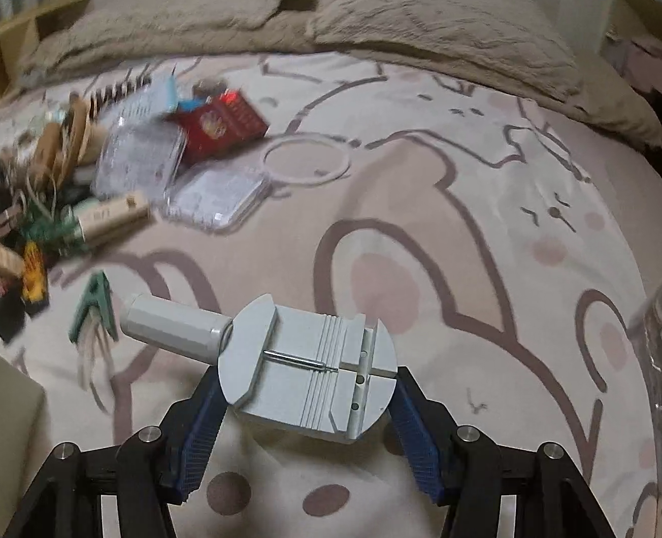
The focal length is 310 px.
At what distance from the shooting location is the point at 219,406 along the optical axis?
3.75 inches

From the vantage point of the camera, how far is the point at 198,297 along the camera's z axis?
173 mm

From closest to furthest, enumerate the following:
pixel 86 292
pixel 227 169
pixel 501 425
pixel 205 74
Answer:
pixel 501 425 → pixel 86 292 → pixel 227 169 → pixel 205 74

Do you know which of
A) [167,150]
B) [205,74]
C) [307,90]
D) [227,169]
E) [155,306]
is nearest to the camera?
[155,306]

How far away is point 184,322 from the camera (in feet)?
0.348

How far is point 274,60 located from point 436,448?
22.17 inches

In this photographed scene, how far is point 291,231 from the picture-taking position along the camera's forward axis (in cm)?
21.2

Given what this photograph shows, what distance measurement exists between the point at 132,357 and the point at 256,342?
9.1 centimetres

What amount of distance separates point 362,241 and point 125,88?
366 millimetres

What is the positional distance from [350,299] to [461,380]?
78 millimetres

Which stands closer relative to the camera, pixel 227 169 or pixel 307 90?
pixel 227 169

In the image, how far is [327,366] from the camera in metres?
0.105

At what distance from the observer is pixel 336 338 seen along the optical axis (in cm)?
11.3

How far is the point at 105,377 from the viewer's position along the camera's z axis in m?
0.130

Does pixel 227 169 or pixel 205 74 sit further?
pixel 205 74

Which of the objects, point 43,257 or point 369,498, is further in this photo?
point 43,257

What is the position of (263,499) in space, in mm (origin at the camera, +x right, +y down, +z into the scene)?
(-27, 98, 105)

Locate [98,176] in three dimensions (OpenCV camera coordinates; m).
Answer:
(-0.192, -0.082, 0.202)

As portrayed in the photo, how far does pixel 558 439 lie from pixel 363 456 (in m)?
0.121

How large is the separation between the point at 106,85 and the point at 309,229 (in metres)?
0.615

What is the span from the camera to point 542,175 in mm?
301

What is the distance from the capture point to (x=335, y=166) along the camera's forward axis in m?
0.267

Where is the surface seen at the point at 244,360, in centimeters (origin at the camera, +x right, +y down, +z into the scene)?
(-3.0, 3.2, 10.3)
